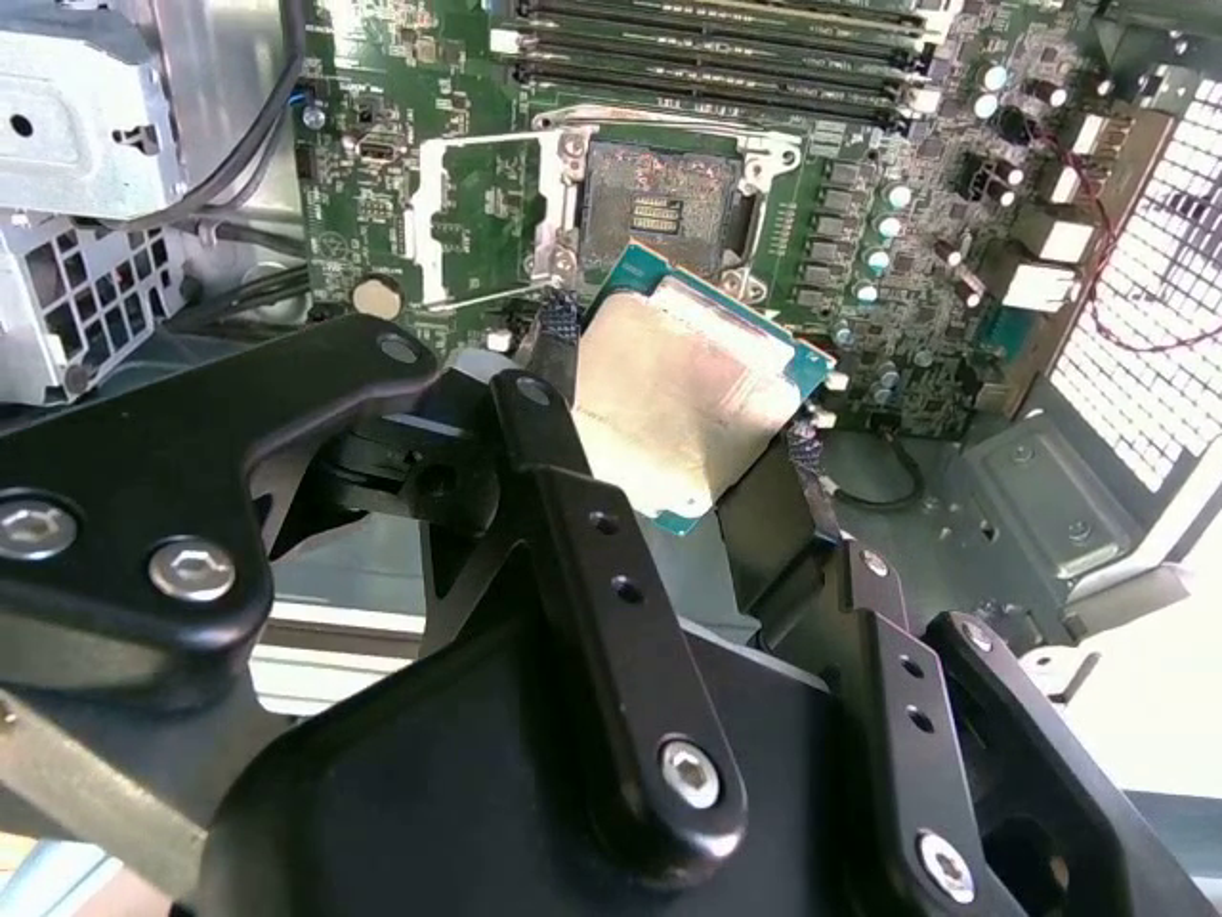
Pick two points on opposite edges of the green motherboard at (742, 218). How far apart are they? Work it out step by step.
Actual size: about 28.4 cm
Endpoints: (306, 218), (1012, 218)
Size in the image = 1012 - 306 = 706 px
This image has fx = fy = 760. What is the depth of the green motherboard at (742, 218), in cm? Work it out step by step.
Distance = focal length * actual size / size in the image = 760 * 28.4 / 706 = 30.6 cm
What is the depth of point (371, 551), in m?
0.251
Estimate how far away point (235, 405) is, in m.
0.082
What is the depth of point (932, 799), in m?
0.073
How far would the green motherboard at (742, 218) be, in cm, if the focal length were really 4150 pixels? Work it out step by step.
Distance = focal length * actual size / size in the image = 4150 * 28.4 / 706 = 166.9 cm
